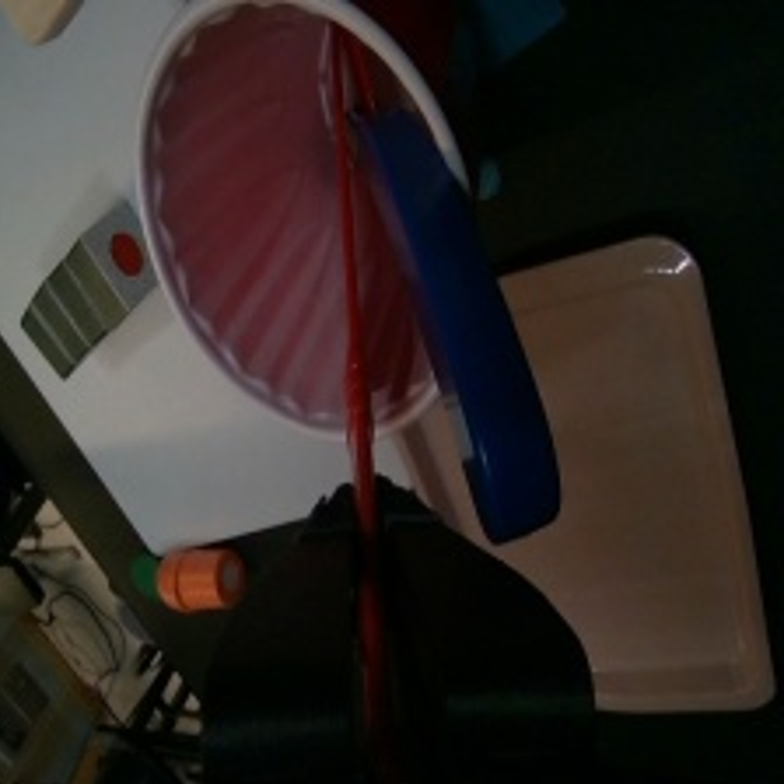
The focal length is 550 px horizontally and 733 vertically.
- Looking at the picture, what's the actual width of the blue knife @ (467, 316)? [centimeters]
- roughly 1.6 cm
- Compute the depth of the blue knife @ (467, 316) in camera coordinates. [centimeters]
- roughly 11.2 cm
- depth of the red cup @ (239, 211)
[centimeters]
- roughly 19.8 cm
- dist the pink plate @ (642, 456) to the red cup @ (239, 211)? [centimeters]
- roughly 19.9 cm
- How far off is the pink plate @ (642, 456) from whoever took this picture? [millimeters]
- roughly 256 mm
